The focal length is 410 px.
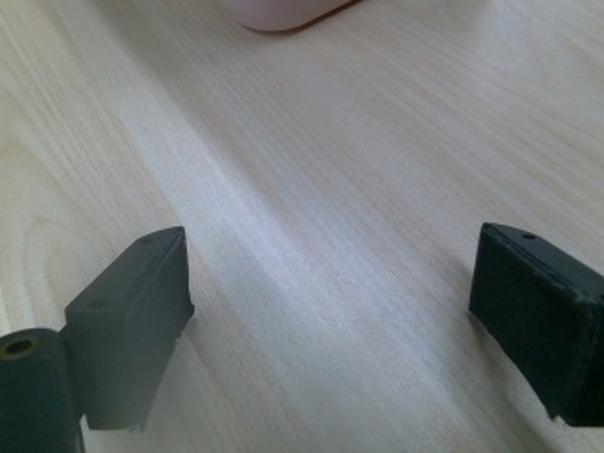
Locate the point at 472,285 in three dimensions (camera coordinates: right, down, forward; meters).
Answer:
(0.044, 0.015, 0.106)

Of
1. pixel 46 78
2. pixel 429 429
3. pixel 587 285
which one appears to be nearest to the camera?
pixel 587 285

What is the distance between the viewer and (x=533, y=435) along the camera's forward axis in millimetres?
91

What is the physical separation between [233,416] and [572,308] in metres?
0.07

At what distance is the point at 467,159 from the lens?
0.13 metres

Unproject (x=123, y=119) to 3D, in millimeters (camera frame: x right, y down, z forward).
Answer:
(-63, -38, 144)

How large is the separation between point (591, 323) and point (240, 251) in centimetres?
8.2

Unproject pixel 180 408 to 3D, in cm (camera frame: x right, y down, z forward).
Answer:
(-2.9, 4.3, 9.7)

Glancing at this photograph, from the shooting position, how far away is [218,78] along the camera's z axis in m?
0.15

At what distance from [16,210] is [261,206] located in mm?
77

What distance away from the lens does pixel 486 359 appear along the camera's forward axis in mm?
99

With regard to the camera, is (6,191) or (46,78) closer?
(6,191)

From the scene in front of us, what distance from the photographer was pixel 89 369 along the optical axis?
0.209 feet

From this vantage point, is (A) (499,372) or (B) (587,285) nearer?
(B) (587,285)

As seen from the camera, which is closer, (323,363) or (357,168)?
(323,363)

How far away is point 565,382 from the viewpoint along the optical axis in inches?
2.62

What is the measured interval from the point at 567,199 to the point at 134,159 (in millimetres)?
134

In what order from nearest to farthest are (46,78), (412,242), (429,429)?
(429,429)
(412,242)
(46,78)

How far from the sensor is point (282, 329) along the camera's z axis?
10.5 cm

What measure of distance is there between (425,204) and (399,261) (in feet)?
0.07

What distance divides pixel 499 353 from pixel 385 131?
0.07 metres

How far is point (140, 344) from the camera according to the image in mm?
68

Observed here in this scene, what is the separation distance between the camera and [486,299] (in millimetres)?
88
